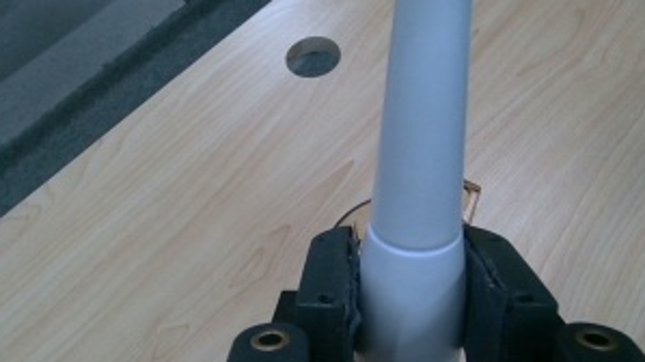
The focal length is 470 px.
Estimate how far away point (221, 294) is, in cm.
32.8
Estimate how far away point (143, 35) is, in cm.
129.7
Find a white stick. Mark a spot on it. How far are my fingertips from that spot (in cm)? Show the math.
Where the fingertips would meet: pixel (398, 270), depth ≈ 11.4 cm
White stick: pixel (413, 287), depth ≈ 8.8 cm
Ahead = object depth − fingertip depth = 8.8 − 11.4 = -2.6 cm
Right of the fingertips ≈ 0.1 cm
Down from the fingertips ≈ 0.2 cm
Total distance = √(ahead² + right² + down²) = √((-2.6)² + 0.1² + 0.2²) = 2.6 cm
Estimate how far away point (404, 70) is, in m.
0.079
